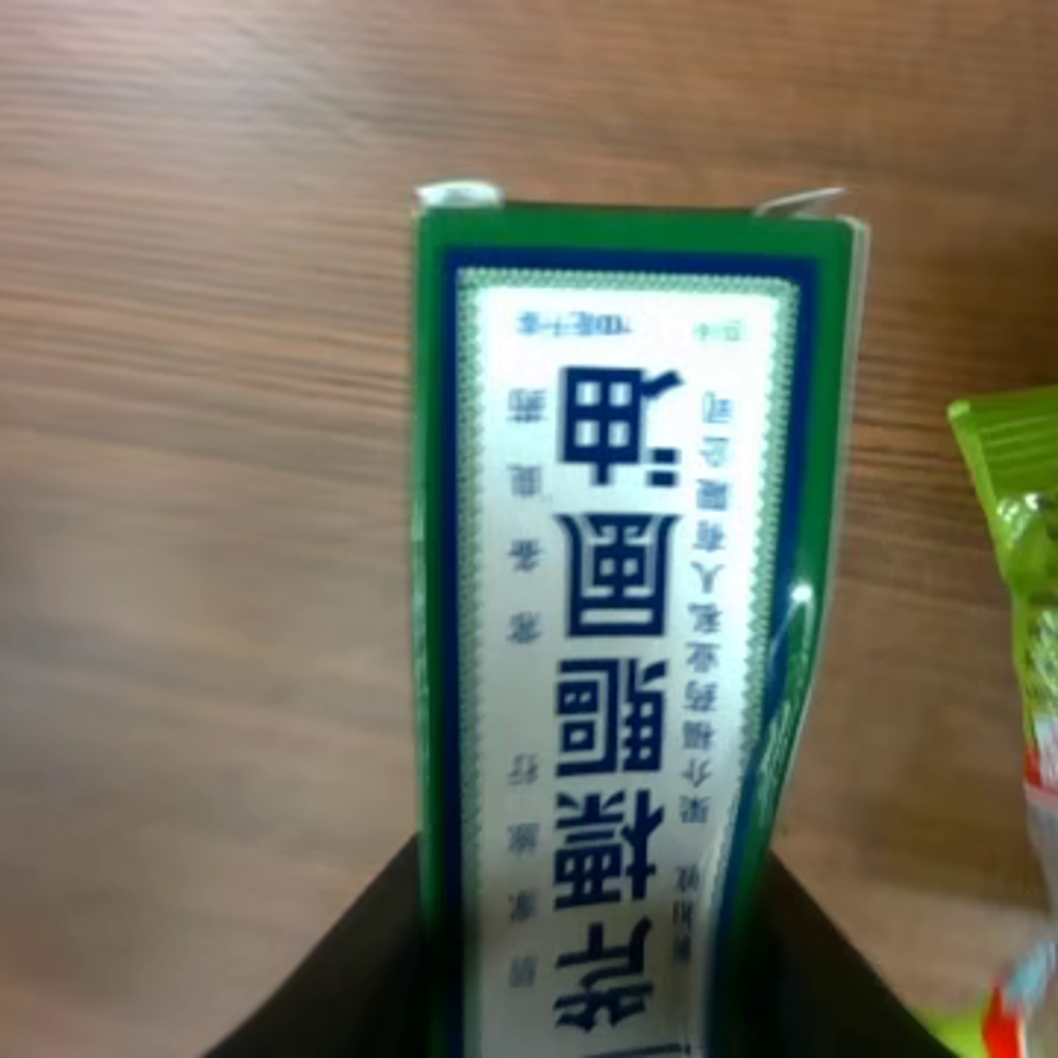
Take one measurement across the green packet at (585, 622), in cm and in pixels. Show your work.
Actual size ~ 2.9 cm
Endpoints: (416, 620), (821, 626)
Apparent size = sqrt((821 - 416)**2 + (626 - 620)**2) = 405 px
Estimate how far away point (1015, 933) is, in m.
0.211
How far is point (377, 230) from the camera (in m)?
0.173
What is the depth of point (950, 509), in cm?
17.3
